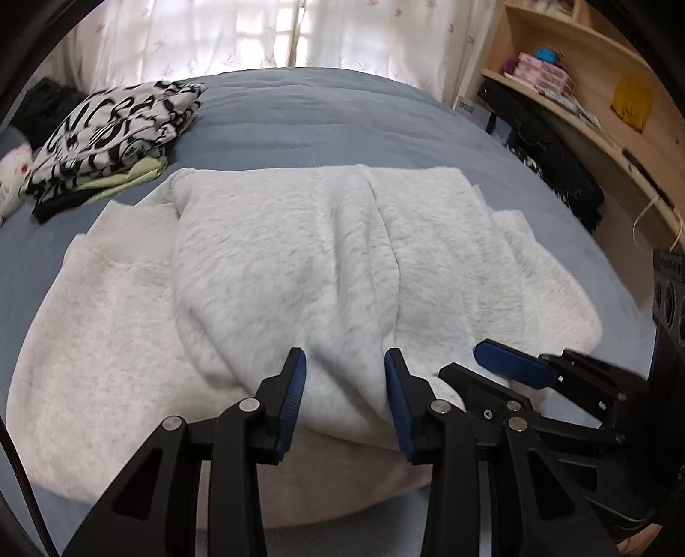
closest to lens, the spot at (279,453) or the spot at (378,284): the spot at (279,453)
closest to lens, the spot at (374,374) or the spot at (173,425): the spot at (173,425)
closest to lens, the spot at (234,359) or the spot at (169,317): the spot at (234,359)
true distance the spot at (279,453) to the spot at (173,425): 3.5cm
